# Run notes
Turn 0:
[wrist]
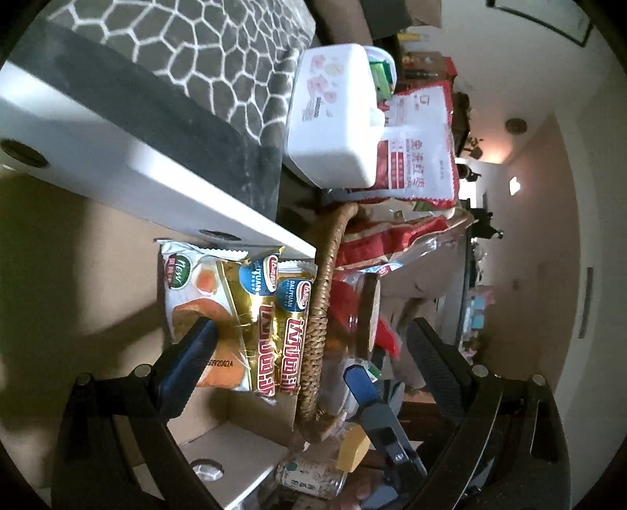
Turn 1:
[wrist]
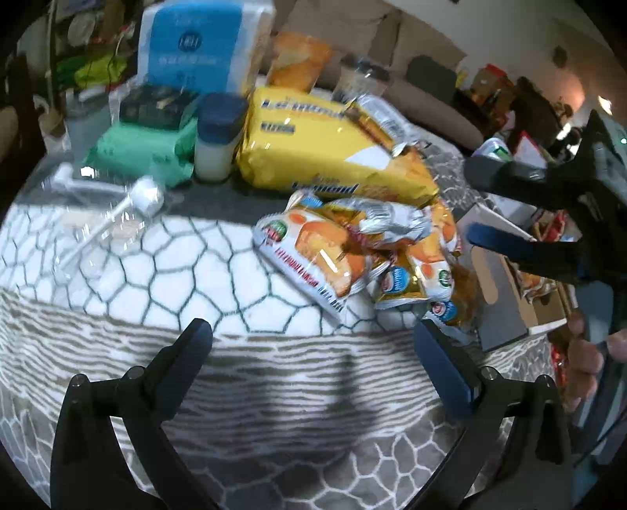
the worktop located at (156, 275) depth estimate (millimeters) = 152
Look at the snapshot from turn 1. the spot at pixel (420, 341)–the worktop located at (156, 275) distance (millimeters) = 175
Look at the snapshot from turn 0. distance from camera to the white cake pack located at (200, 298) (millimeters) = 111
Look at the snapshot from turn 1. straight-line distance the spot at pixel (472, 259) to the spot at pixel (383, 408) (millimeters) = 200
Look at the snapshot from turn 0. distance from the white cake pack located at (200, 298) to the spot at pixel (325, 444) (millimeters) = 394
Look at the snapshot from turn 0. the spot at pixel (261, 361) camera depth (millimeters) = 118
